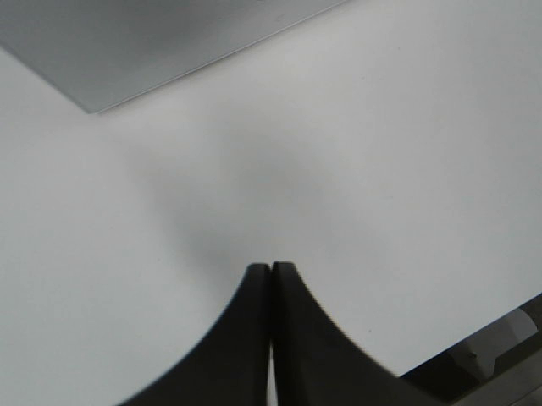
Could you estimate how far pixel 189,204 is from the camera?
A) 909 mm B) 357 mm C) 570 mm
B

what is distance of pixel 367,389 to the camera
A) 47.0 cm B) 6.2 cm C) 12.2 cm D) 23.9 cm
B

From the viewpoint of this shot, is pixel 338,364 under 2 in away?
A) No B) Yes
A

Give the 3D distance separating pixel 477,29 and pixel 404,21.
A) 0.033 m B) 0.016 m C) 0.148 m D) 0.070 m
D

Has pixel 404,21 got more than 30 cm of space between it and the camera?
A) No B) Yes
B

